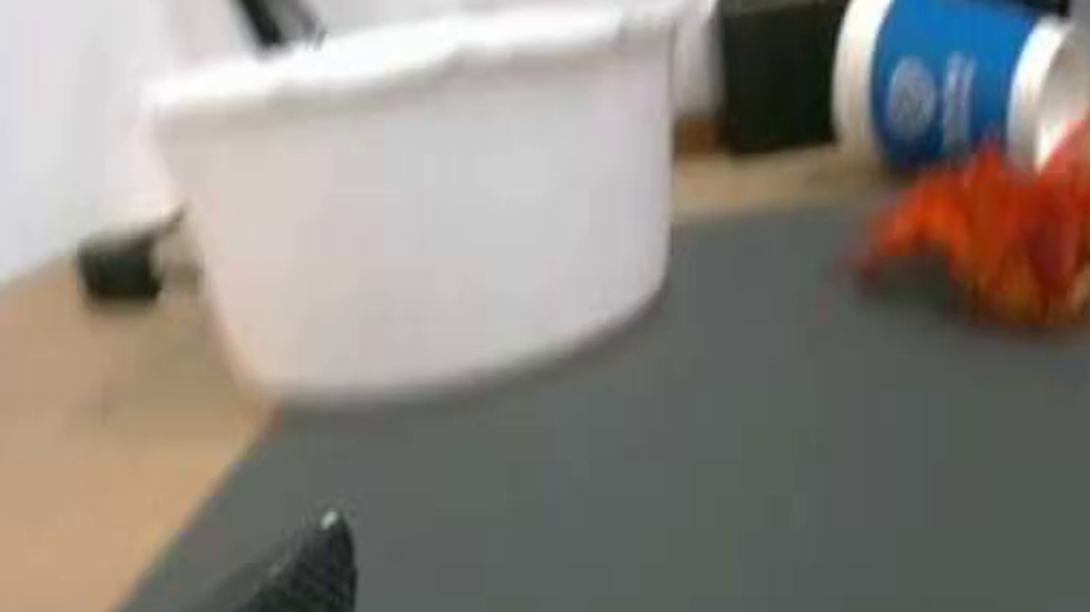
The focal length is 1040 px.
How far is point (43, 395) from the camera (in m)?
0.458
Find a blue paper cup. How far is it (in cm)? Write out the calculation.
Pixel: (950, 71)
Edge pixels: (834, 58), (1086, 114)
Apparent size = sqrt((1086 - 834)^2 + (114 - 58)^2) = 258 px
Physical size: about 13.3 cm
Depth = focal length * physical size / apparent size = 1040 * 13.3 / 258 = 53.6 cm
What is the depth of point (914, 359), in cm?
34.6
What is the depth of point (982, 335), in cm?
35.6
